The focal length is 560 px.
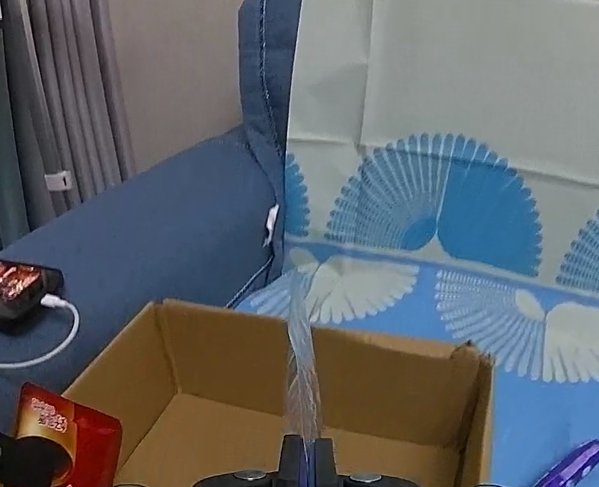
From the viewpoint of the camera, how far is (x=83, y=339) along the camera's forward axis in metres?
0.438

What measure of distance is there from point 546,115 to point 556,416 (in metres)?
0.342

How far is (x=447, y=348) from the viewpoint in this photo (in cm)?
40.1

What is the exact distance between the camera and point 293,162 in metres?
0.731

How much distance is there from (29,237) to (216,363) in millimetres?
251

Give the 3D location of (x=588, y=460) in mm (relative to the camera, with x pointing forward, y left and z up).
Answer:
(405, -247, -178)

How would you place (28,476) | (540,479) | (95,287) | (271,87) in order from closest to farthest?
(28,476) < (540,479) < (95,287) < (271,87)

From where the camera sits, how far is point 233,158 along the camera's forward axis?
74.8 cm

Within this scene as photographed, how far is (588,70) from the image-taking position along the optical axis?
1.869 ft

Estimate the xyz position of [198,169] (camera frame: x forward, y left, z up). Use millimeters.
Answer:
(707, 129, 96)

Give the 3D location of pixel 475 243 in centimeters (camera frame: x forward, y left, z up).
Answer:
(68.1, -22.1, 0.4)

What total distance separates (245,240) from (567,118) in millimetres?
415

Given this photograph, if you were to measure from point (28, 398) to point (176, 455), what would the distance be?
242 mm

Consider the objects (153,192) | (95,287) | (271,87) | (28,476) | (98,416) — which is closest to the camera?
(28,476)

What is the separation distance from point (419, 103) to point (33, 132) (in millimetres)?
626

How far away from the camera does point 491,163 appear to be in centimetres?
64.6

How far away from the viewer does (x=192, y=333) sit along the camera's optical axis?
0.476 metres

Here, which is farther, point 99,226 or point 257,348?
point 99,226

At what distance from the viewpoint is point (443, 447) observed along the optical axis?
1.424ft

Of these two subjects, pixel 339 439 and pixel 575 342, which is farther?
pixel 575 342

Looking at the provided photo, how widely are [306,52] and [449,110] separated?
0.197 meters

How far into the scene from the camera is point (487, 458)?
0.300 meters

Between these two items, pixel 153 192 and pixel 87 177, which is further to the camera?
pixel 87 177
